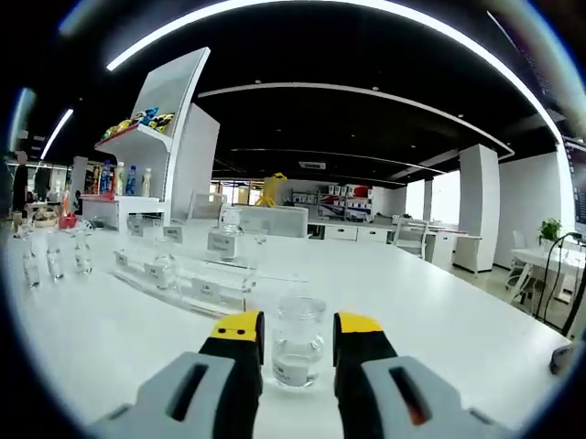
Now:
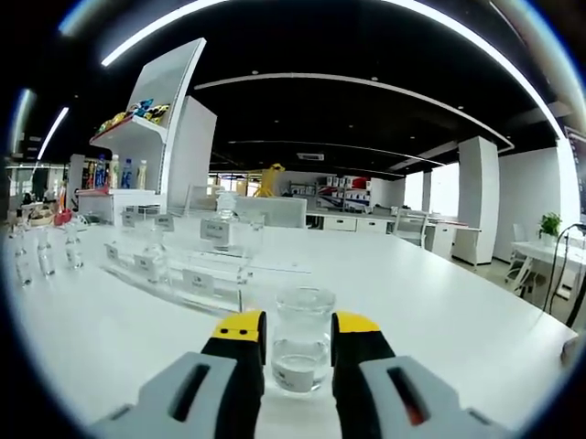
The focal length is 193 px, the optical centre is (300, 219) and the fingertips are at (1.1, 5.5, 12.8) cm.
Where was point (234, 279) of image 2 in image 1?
[240, 288]
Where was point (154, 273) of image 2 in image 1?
[163, 281]
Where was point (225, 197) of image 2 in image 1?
[231, 213]
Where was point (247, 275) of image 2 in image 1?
[251, 285]
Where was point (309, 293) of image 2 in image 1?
[306, 301]
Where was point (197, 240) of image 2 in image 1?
[204, 252]
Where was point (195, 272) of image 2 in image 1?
[203, 280]
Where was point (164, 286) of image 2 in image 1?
[172, 293]
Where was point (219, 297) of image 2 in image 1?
[225, 304]
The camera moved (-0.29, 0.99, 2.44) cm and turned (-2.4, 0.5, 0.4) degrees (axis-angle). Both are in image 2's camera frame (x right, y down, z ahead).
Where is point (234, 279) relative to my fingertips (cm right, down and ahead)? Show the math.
Same point in image 1: (240, 288)
Lens distortion: small
Without the rotation = (240, 288) rotated by (2.4, -0.5, -0.4) degrees = (239, 280)
Parallax in x = 239 - 234 = 5 px, too small to triangulate
Estimated depth ~ 23.2 cm
Right of the camera ~ -8.6 cm
Down from the camera ~ 7.7 cm
From the fingertips = (right, down, depth) - fingertips = (-8.6, 7.7, 23.2) - (1.1, 5.5, 12.8) = (-9.7, 2.2, 10.4) cm
Between the fingers? no
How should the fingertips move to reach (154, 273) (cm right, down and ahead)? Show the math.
Same point in image 1: (163, 281)
Lens distortion: too large to triangulate
Estimated depth ~ 22.4 cm
Right of the camera ~ -22.5 cm
Down from the camera ~ 8.3 cm
From the fingertips = (right, down, depth) - fingertips = (-22.5, 8.3, 22.4) - (1.1, 5.5, 12.8) = (-23.6, 2.8, 9.6) cm
Between the fingers? no
